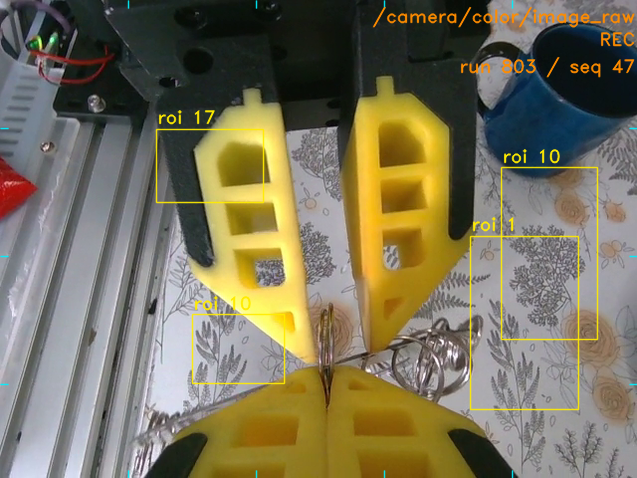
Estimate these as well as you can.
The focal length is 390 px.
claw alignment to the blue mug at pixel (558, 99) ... right 15.7 cm, up 4.7 cm
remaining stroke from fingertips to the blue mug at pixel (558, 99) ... 19.9 cm
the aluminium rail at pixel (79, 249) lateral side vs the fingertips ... left
